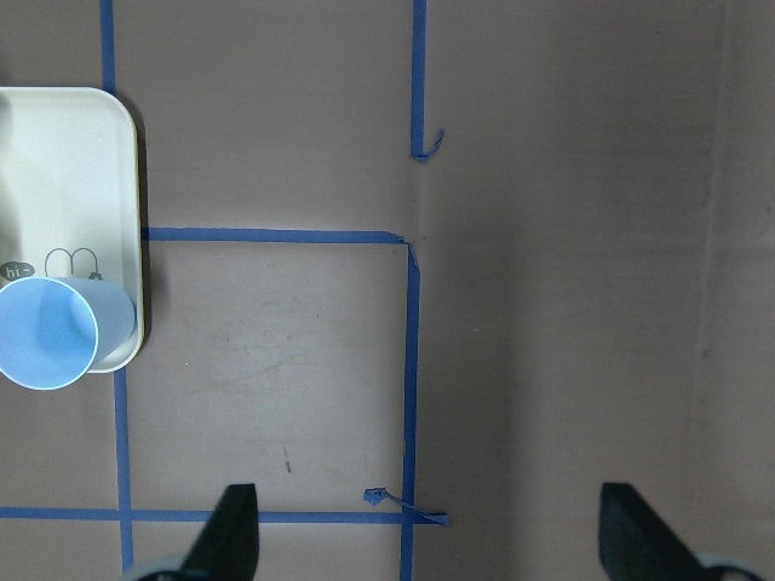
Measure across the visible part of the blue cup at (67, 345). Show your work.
Actual size ~ 7.4 cm
Opposite edges: (67, 279), (67, 384)
Apparent size = 384 - 279 = 105 px
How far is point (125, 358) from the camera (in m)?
0.459
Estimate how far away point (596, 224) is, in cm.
45.3
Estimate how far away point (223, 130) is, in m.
0.441
